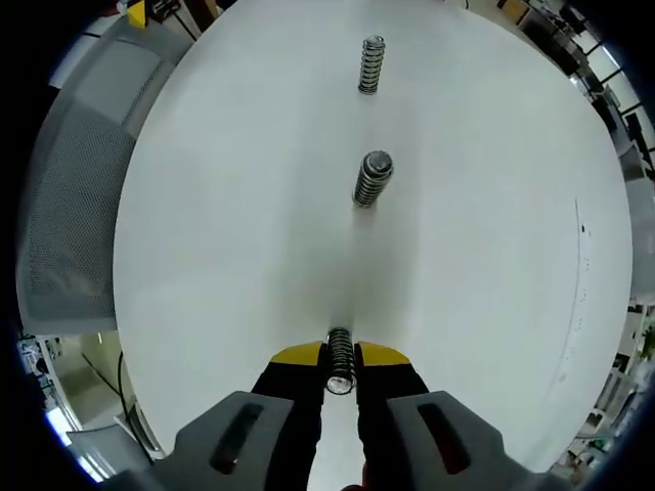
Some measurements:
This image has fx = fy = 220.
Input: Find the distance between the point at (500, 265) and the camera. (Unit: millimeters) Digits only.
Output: 144
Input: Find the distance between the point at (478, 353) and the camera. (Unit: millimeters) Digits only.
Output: 142
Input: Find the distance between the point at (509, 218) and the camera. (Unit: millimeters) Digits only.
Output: 145
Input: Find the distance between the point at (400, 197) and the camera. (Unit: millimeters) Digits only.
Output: 146
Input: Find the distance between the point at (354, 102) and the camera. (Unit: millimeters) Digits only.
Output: 149
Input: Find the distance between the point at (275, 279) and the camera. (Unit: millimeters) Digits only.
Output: 144
